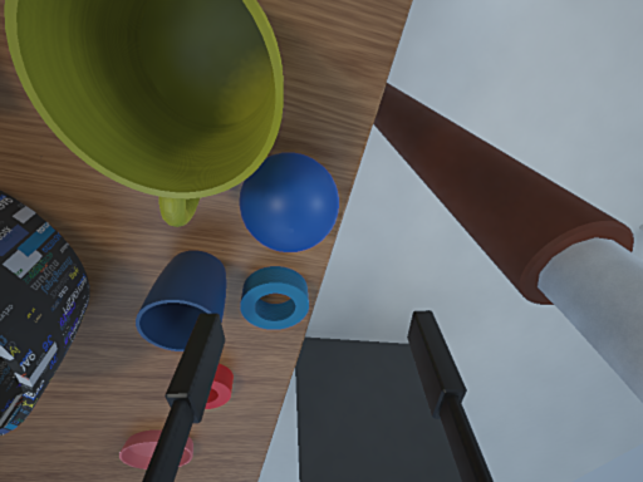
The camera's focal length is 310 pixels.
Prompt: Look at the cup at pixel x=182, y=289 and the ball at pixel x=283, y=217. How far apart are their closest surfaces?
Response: 5.0 centimetres

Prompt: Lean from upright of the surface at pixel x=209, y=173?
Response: 1 deg

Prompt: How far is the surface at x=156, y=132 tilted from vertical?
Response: 3 deg

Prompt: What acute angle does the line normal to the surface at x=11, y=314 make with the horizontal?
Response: 1 deg

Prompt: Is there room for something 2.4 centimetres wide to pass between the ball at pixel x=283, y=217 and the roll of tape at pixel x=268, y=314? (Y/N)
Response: Y

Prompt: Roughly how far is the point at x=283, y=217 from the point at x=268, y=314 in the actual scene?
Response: 12.8 centimetres

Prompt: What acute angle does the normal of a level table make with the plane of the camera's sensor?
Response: 54 deg

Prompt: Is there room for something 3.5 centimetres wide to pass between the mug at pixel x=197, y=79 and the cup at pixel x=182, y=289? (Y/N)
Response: Y

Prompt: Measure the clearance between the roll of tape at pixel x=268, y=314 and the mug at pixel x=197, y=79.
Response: 8.4 centimetres

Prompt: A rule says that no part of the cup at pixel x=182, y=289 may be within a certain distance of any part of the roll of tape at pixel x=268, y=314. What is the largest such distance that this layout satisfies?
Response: 1.2 centimetres

